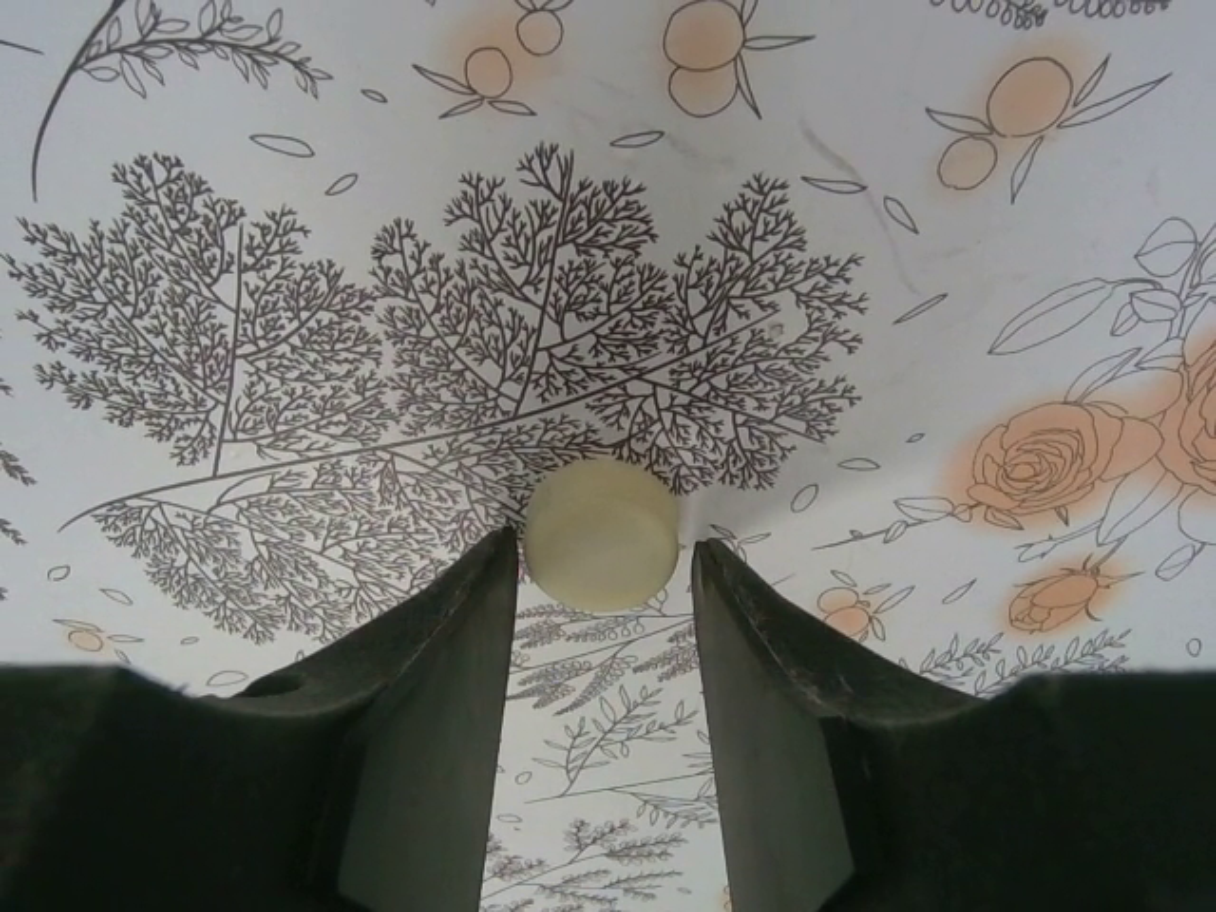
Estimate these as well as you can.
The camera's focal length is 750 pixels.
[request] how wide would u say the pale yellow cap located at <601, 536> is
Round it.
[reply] 3 centimeters.
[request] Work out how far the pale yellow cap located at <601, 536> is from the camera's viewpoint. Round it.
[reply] 14 centimeters.
